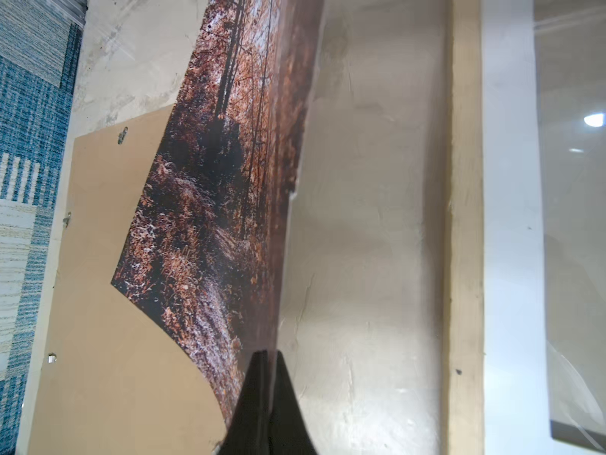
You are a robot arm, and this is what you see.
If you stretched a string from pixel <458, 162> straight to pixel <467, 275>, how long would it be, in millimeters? 68 mm
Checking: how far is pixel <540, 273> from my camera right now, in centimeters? 16.2 cm
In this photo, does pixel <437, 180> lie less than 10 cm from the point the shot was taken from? No
